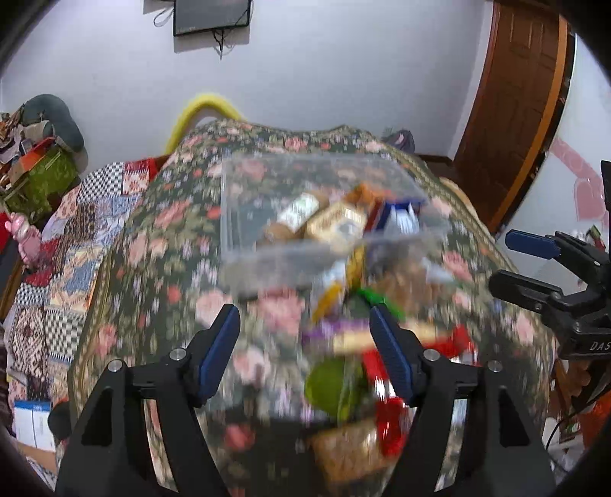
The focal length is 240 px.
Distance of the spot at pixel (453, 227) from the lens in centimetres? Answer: Roughly 35.1 cm.
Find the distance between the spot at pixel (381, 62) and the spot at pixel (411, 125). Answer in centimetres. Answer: Straight line: 61.5 cm.
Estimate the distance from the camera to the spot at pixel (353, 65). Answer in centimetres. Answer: Looks like 112.0 cm.
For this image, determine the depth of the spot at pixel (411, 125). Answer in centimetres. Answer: Somewhere near 157.4 cm.
